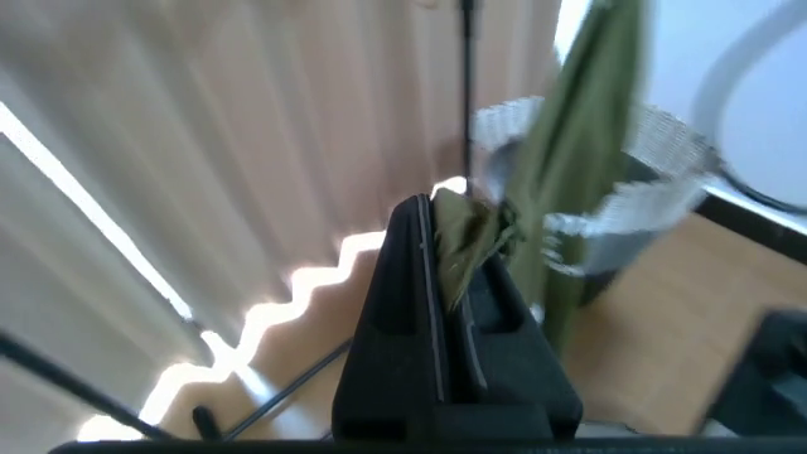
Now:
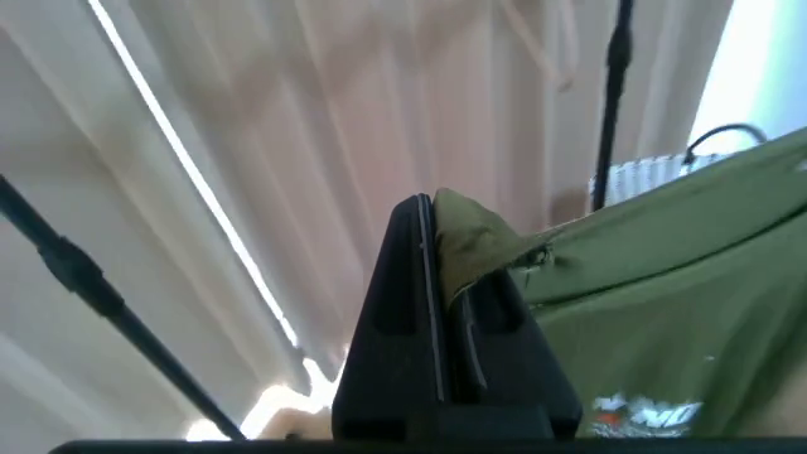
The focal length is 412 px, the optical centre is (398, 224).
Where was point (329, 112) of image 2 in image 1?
[188, 68]
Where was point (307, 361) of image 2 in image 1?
[205, 334]
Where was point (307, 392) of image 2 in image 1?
[209, 364]
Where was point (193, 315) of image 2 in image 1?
[62, 307]
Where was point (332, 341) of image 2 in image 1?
[228, 308]
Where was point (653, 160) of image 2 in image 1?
[518, 103]
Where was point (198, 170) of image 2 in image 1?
[32, 141]
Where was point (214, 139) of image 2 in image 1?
[47, 103]
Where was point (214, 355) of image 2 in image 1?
[98, 345]
